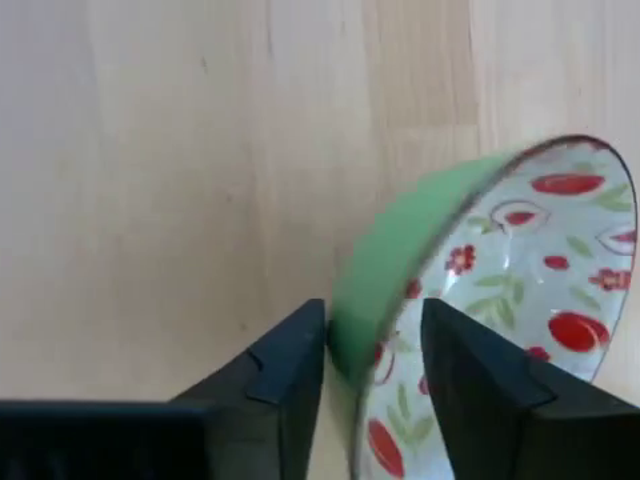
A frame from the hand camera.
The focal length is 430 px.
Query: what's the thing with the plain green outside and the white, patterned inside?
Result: it's a bowl.
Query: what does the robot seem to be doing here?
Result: gripping and moving a bowl
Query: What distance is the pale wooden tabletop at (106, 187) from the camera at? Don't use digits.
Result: One hundred thirty-six millimetres
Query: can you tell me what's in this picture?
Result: a black gripper is holding a tilted bowl, green on the outside with a red and green pattern inside, over a pale wooden surface.
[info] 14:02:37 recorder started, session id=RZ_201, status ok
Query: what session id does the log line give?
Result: the session id is RZ_201.
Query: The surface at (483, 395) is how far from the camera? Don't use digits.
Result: Sixty-nine millimetres
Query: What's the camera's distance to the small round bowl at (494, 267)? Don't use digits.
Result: One hundred fifty-four millimetres
